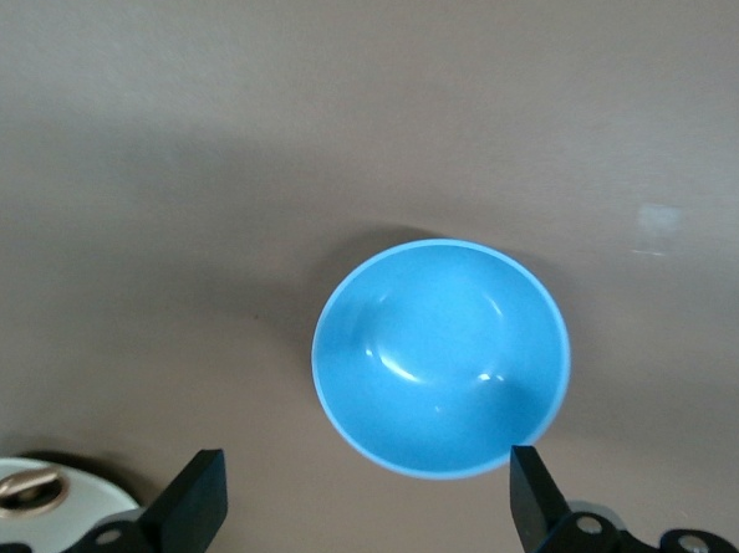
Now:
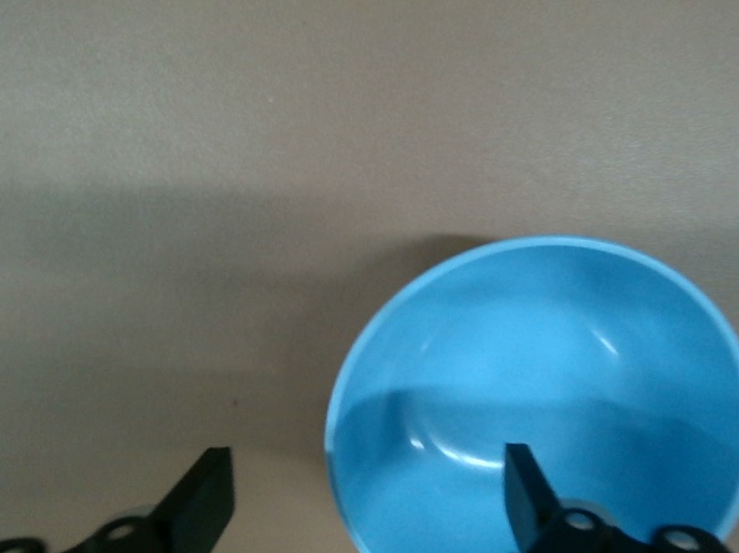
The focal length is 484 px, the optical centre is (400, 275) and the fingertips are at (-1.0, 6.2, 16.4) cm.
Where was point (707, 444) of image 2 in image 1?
[539, 383]
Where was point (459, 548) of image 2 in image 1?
[388, 420]
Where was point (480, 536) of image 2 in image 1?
[402, 416]
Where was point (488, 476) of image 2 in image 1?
[414, 387]
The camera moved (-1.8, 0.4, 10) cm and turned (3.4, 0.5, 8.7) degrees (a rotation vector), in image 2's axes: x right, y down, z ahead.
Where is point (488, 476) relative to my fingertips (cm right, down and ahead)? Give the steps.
In image 1: (414, 387)
Lens distortion: small
Without the rotation = (414, 387) rotated by (-3.4, -0.5, -8.7) degrees = (429, 414)
Disparity in y = 414 − 476 = -62 px
Pixels from centre = 414 − 275 = 139 px
Depth = (focal length × move down − pixels from centre × move ahead) / disparity = (484 × 0.4 − 139 × 10) / (-62) = (193.6 − 1390) / (-62) = -1196.4 / (-62) = 19.3 cm
Right of the camera = (x − centre x) × depth / focal length = (488 − 400) × 19.3 / 484 = 3.5 cm
Down from the camera = (y − centre y) × depth / focal length = (476 − 275) × 19.3 / 484 = 8.0 cm
From the fingertips = (right, down, depth) − fingertips = (3.5, 8.0, 19.3) − (-1.0, 6.2, 16.4) = (4.5, 1.8, 2.9) cm
Between the fingers? no
